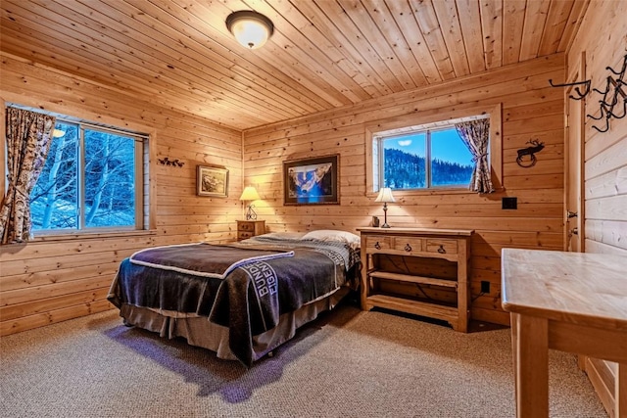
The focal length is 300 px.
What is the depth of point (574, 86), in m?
1.897
